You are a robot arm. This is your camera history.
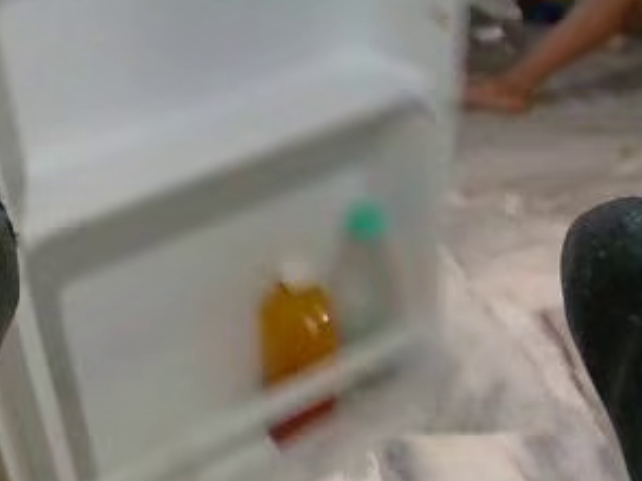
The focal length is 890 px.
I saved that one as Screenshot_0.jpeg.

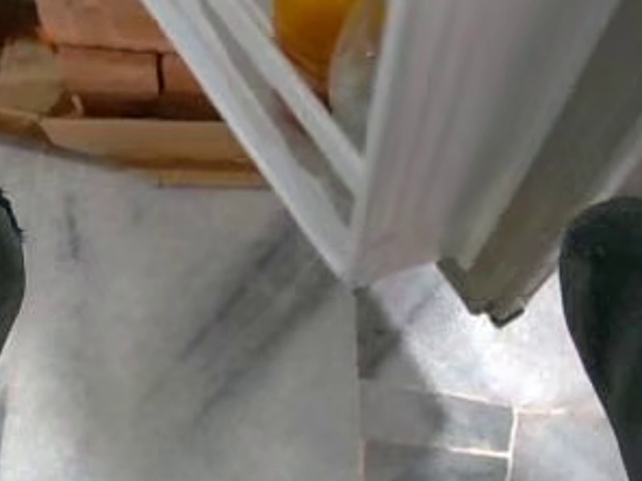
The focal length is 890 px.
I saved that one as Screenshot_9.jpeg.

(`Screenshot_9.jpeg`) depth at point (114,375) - 0.742 metres
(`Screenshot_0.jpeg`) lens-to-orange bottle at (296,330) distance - 0.673 metres
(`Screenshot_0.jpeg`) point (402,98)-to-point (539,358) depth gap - 0.656 metres
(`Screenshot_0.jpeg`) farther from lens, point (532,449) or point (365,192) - Point (532,449)
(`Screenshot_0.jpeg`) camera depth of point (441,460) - 1.125 metres
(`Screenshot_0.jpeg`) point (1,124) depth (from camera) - 0.486 metres
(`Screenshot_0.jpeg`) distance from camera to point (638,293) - 0.090 metres
